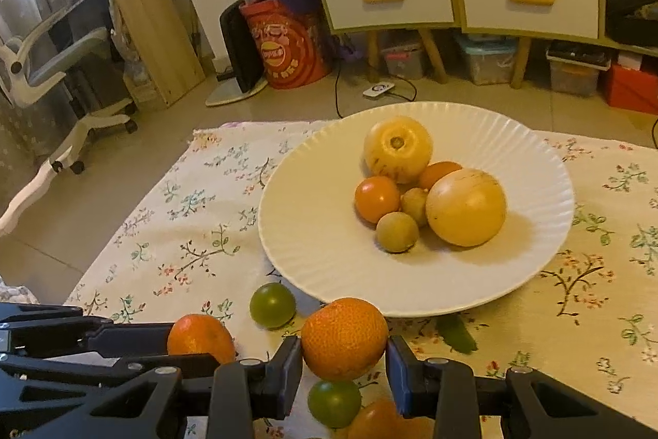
Prompt: If this shot were displayed unmirrored, unlike a selfie preview, is the smaller orange fruit at pixel (198, 333) on the right or left of the lighter green fruit at pixel (396, 232)?
Response: left

Prompt: For a person facing the camera, which one is on their left, the lighter green fruit at pixel (396, 232) or the smaller orange fruit at pixel (198, 333)?
Response: the lighter green fruit

